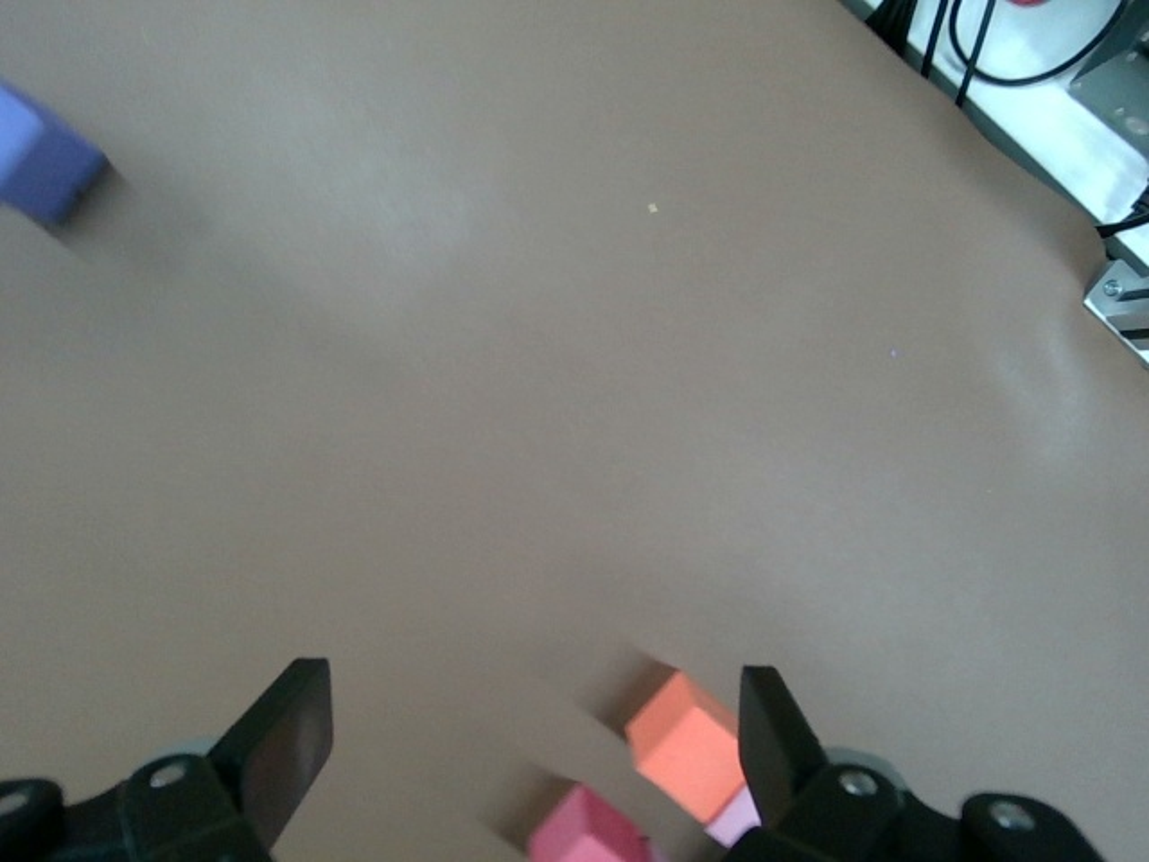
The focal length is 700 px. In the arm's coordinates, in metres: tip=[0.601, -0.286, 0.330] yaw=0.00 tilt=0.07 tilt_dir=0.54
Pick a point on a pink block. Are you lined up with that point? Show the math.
Pink block: at (584, 830)
Spot straight below the gripper: (539, 500)
Offset right in the image ≈ 0.024 m
Offset up in the image ≈ -0.217 m
Image right, in the arm's axes = (cos(yaw), sin(yaw)) = (cos(0.00), sin(0.00)) = (1.000, 0.000)
Image up, in the arm's axes = (-sin(yaw), cos(yaw)) = (0.000, 1.000)
Move = offset right × image right + offset up × image up = 0.024 × (1.000, 0.000) + (-0.217) × (0.000, 1.000) = (0.024, -0.217) m
Target = tip + move = (0.601, -0.286) + (0.024, -0.217) = (0.625, -0.503) m
Length of the move = √(0.024² + (-0.217)²) = 0.218 m
Lined up (within 0.02 m)? 0.218 ≥ 0.02, so no
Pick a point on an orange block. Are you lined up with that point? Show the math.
Orange block: at (684, 735)
Spot straight below the gripper: (539, 500)
Offset right in the image ≈ 0.091 m
Offset up in the image ≈ -0.150 m
Image right, in the arm's axes = (cos(yaw), sin(yaw)) = (cos(0.00), sin(0.00)) = (1.000, 0.000)
Image up, in the arm's axes = (-sin(yaw), cos(yaw)) = (0.000, 1.000)
Move = offset right × image right + offset up × image up = 0.091 × (1.000, 0.000) + (-0.150) × (0.000, 1.000) = (0.091, -0.150) m
Target = tip + move = (0.601, -0.286) + (0.091, -0.150) = (0.692, -0.436) m
Length of the move = √(0.091² + (-0.150)²) = 0.175 m
Lined up (within 0.02 m)? 0.175 ≥ 0.02, so no
